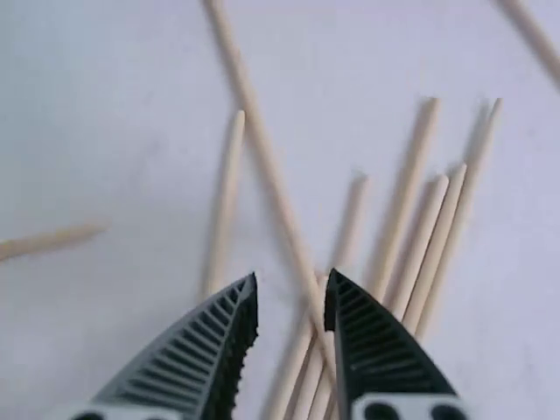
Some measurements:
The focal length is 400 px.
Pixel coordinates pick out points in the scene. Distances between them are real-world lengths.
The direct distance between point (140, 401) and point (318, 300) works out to 9.0 cm.
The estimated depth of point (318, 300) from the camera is 16.0 cm.
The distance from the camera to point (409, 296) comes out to 16.1 cm.
